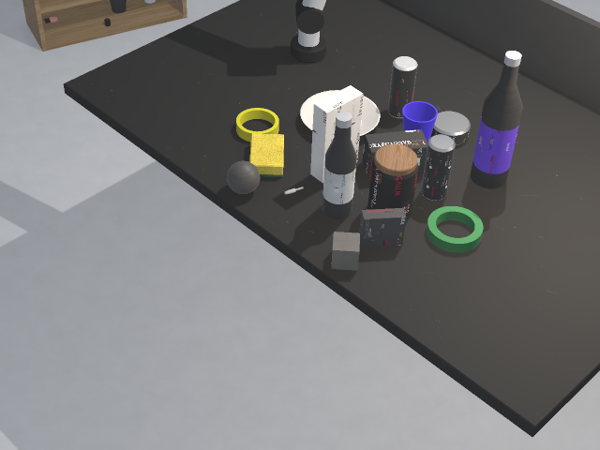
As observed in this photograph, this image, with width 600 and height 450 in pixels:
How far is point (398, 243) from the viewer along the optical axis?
195.1cm

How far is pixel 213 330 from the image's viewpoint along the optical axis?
104.50 inches

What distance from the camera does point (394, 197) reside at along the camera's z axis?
194.5 centimetres

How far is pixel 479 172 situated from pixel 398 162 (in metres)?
0.23

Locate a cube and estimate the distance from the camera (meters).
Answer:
(345, 250), 1.869 meters

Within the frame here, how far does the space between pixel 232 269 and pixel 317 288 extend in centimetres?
24.3

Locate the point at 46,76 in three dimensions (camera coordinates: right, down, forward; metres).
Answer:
(-0.866, -0.508, 3.464)

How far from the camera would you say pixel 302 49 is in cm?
237.8

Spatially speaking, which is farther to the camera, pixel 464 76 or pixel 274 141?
pixel 464 76

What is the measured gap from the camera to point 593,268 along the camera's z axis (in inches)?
75.77

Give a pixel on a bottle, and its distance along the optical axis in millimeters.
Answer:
[339, 171], 1919 millimeters

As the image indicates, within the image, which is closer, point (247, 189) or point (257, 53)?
point (247, 189)

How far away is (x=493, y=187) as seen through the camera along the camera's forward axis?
2.08 meters

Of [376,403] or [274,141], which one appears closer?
[274,141]

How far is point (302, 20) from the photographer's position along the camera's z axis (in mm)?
2323

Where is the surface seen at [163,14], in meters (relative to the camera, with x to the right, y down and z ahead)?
(-0.504, -0.777, 3.744)

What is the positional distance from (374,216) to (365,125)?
37.1 cm

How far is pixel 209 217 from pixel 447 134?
1.01 m

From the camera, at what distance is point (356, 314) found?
2710 mm
